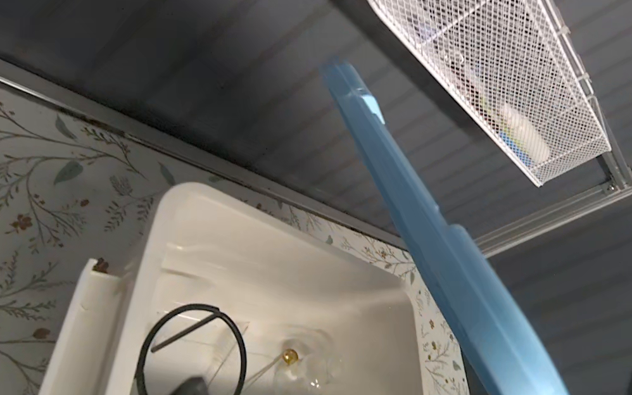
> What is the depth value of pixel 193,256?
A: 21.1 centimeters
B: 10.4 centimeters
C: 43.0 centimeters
C
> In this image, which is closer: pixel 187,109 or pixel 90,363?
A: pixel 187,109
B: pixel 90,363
B
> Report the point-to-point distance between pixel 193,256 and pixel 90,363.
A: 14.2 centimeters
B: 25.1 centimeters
A
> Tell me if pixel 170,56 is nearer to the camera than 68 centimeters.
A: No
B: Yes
B
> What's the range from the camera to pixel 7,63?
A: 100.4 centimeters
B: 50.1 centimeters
B
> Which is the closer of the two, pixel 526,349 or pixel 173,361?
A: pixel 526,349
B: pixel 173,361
A
